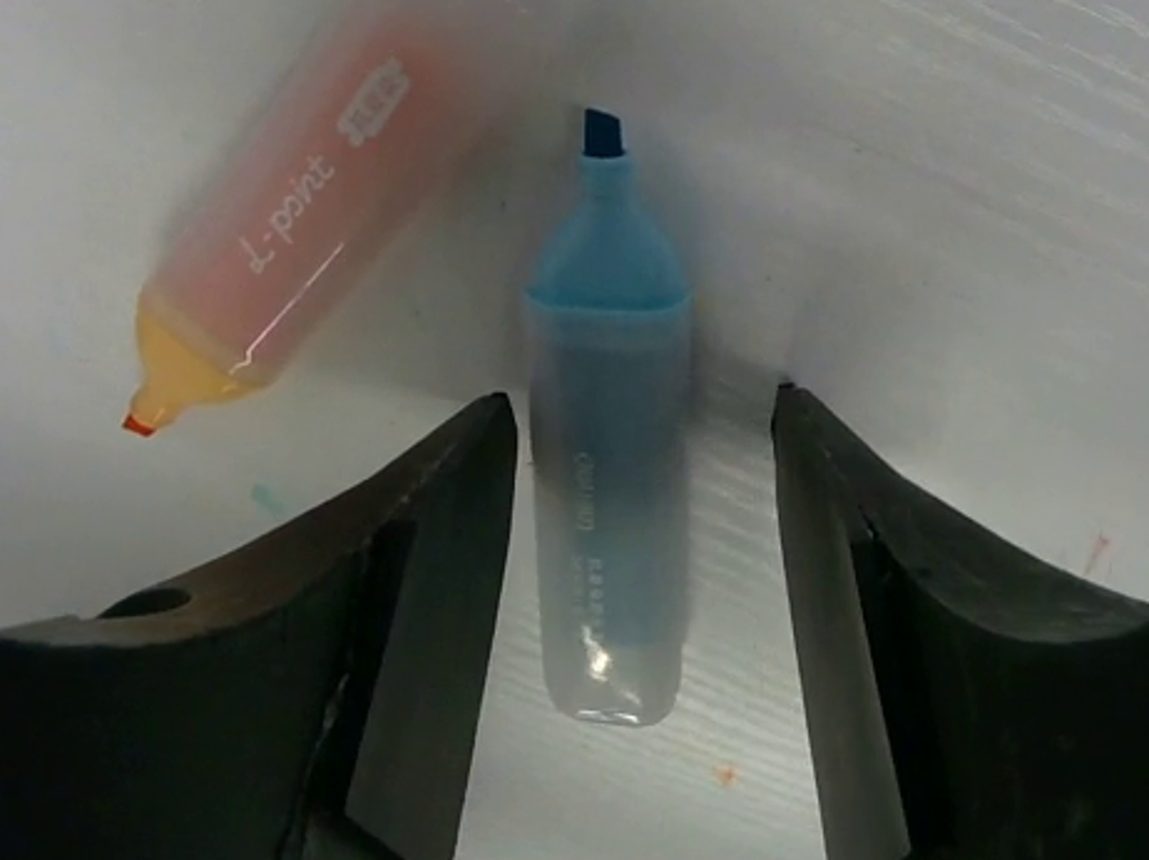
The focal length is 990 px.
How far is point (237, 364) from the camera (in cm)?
14.6
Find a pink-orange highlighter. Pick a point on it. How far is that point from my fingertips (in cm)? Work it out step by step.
Where the fingertips would meet: pixel (644, 415), depth ~ 14.9 cm
Pink-orange highlighter: pixel (394, 93), depth ~ 12.9 cm
Forward = object depth - fingertip depth = 12.9 - 14.9 = -2.0 cm
Right of the fingertips ~ -3.2 cm
Down from the fingertips ~ -4.5 cm
Straight-line distance = sqrt(forward**2 + right**2 + down**2) = sqrt((-2.0)**2 + (-3.2)**2 + (-4.5)**2) = 5.9 cm
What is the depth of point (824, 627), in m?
0.105
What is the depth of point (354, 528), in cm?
9.3
